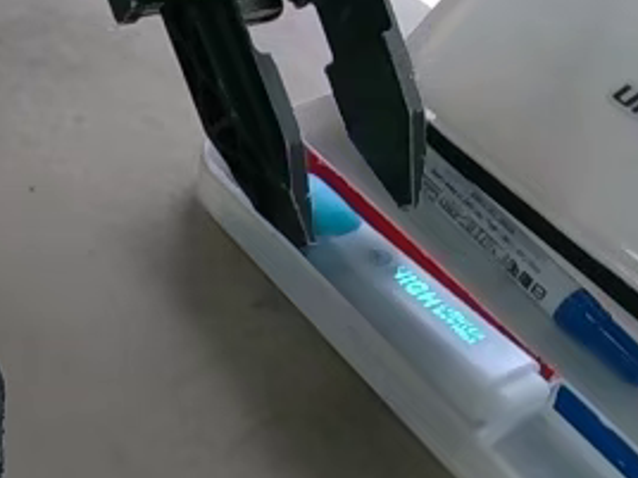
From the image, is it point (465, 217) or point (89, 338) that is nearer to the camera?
point (89, 338)

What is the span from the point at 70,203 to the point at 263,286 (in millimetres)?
69

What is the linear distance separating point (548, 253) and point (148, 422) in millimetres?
135

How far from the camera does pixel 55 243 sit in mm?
284

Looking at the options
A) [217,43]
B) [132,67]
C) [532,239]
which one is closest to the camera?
[217,43]

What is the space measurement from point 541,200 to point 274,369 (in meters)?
0.104

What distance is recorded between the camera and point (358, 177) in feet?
1.064

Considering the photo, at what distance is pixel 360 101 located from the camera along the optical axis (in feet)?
0.979

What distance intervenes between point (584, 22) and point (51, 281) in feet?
0.603

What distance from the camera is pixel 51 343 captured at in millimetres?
256

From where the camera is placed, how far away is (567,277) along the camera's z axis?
0.957 ft

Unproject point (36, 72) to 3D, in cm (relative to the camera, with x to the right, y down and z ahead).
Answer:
(-10.4, -6.1, 34.2)

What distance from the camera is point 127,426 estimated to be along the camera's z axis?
0.791 ft

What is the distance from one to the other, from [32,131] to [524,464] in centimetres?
19.3

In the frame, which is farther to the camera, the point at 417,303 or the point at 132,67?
the point at 132,67

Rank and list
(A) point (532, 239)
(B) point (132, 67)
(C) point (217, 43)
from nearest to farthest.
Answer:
(C) point (217, 43) < (A) point (532, 239) < (B) point (132, 67)

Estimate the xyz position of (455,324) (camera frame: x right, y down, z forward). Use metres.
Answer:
(0.038, 0.024, 0.267)

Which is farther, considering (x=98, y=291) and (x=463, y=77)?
(x=463, y=77)

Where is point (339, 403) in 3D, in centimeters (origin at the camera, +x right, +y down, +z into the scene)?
(0.5, 4.5, 25.6)

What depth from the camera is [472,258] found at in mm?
299

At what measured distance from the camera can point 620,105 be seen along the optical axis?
0.297m

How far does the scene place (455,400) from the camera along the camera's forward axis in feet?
0.830

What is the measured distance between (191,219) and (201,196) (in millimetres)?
11
